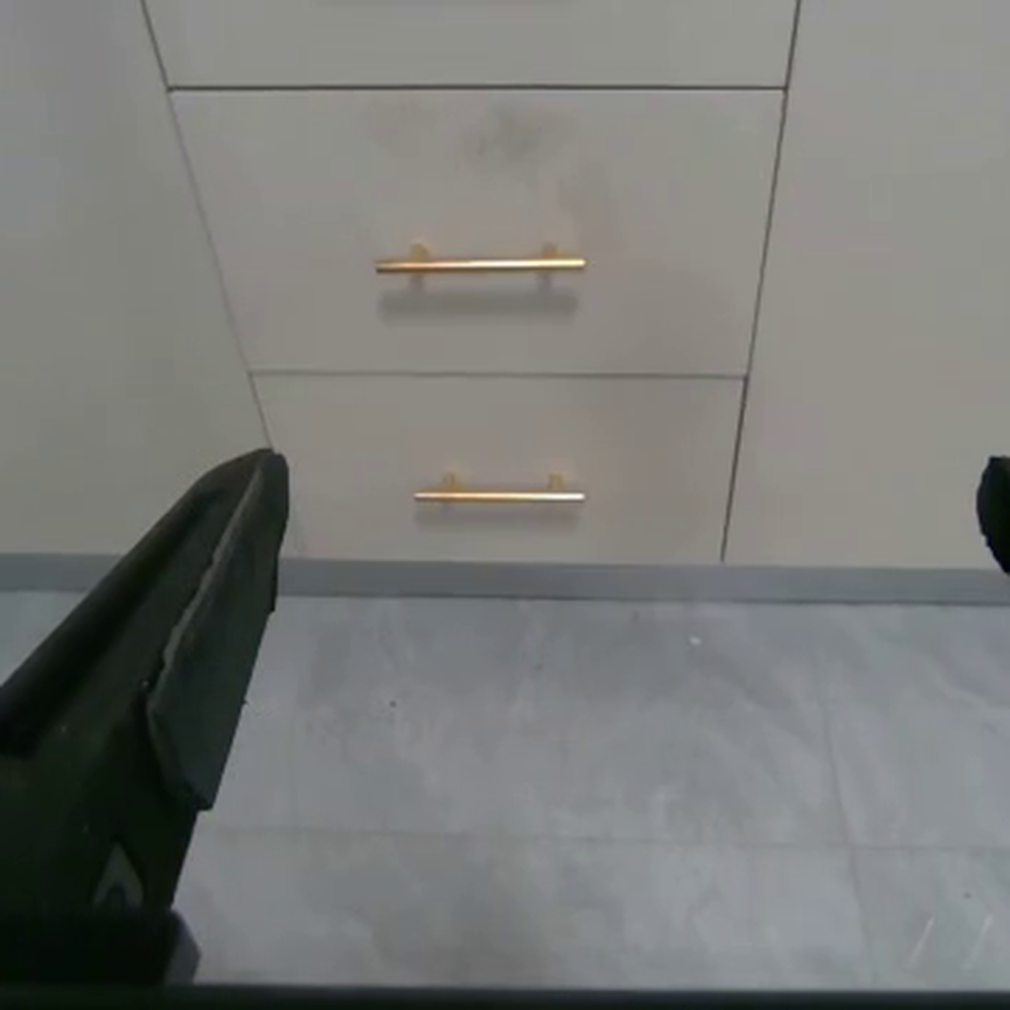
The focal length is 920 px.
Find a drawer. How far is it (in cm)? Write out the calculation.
Location: (618, 178)
Edge pixels: (211, 232), (764, 232)
Span in the image = 764 - 211 = 553 px
Real span ≈ 39.2 cm
Distance = focal length × real span / span in the image = 920 × 39.2 / 553 = 65.2 cm
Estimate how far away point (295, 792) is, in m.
0.809
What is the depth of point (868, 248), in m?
0.640
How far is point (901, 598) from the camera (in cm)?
95.3
